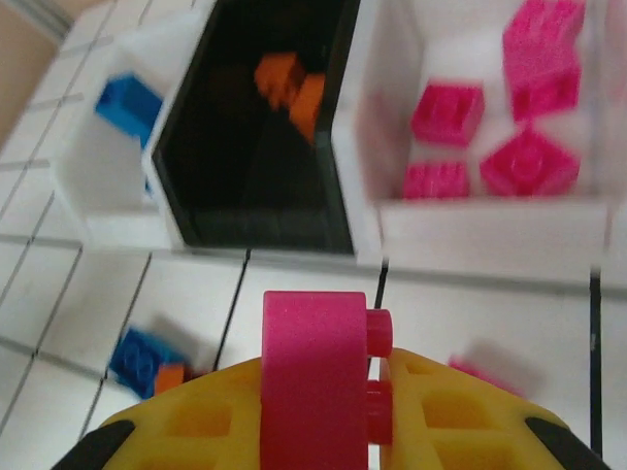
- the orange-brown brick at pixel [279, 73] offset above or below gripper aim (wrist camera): 41 mm up
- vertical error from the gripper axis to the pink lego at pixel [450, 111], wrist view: 30 mm up
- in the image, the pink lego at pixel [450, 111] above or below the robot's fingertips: above
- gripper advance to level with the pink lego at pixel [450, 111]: 159 mm
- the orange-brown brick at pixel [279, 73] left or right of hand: left
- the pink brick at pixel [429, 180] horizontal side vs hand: right
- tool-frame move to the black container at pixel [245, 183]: 54 mm to the left, then 34 mm down, then 216 mm forward
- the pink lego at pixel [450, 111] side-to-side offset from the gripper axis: 71 mm to the right
